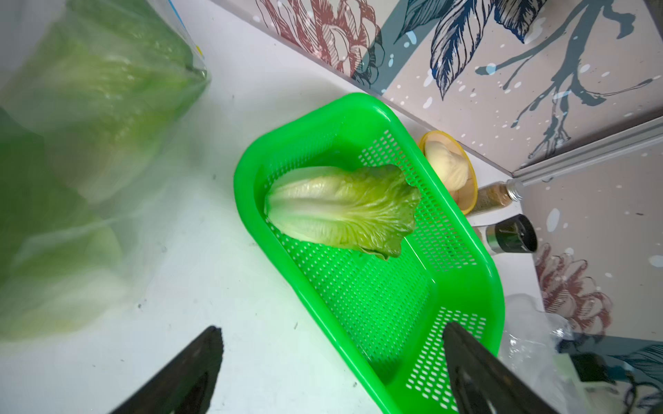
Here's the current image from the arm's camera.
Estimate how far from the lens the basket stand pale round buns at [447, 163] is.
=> approx. 0.398 metres
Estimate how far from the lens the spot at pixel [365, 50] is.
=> approx. 0.468 metres
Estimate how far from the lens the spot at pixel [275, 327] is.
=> approx. 0.275 metres
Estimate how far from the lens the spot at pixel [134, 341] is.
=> approx. 0.214 metres
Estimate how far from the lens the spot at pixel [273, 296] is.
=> approx. 0.284 metres
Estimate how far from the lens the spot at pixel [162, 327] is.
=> approx. 0.227 metres
